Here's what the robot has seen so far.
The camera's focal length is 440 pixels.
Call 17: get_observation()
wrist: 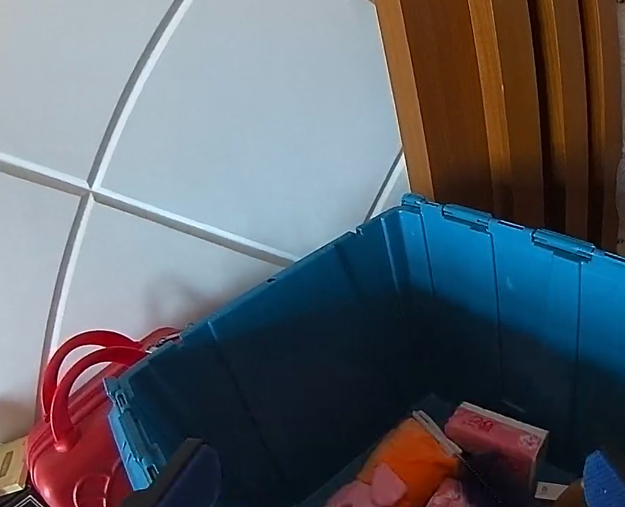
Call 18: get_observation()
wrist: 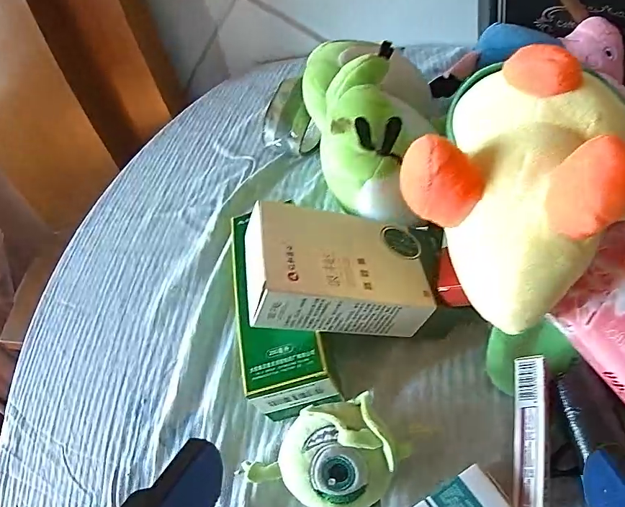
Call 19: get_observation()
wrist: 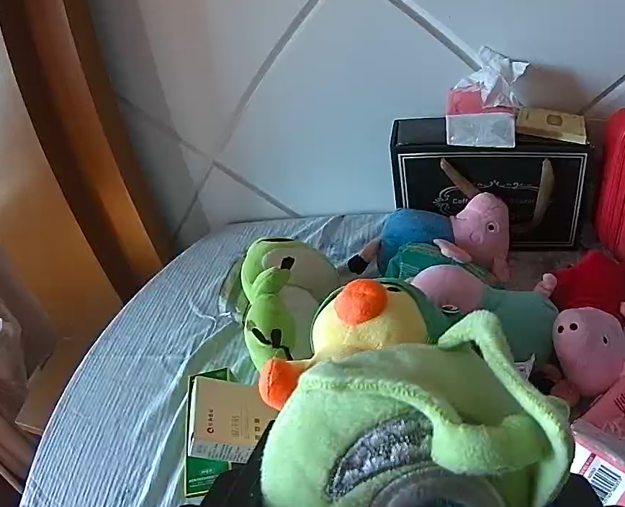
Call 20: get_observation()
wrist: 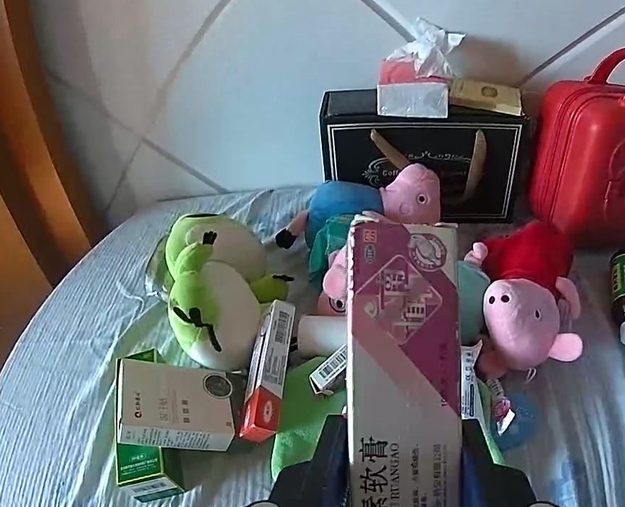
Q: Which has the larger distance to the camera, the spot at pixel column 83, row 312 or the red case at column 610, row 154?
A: the spot at pixel column 83, row 312
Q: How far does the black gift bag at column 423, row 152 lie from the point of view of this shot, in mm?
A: ~574 mm
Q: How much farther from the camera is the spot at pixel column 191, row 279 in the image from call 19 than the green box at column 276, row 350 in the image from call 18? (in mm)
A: 479 mm
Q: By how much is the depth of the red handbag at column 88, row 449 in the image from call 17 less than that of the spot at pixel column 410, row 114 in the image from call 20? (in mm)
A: 101 mm
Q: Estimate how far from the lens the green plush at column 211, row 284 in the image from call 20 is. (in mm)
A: ~453 mm
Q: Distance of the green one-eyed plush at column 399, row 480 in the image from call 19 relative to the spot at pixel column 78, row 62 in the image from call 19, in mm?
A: ~772 mm
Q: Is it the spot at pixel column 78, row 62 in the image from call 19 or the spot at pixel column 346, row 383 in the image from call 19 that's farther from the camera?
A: the spot at pixel column 78, row 62 in the image from call 19
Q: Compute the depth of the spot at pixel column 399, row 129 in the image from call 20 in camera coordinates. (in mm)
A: ~557 mm
